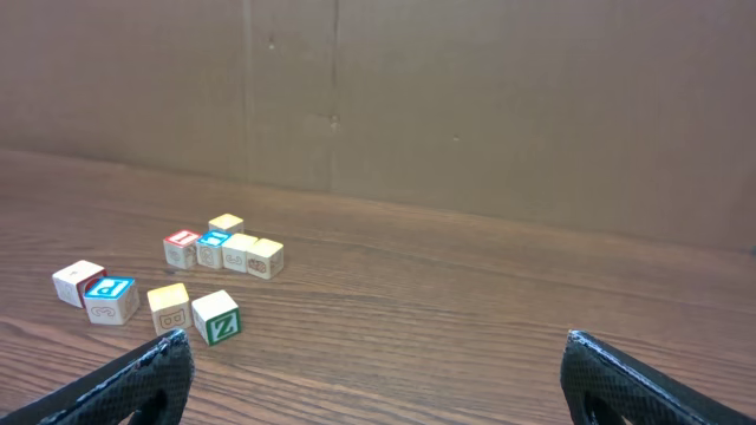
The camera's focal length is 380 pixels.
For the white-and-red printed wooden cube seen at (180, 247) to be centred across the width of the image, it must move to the right.
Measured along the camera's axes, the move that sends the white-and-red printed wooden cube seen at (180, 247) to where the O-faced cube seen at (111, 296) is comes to 1.9 cm left, 3.6 cm down and 8.2 cm back.
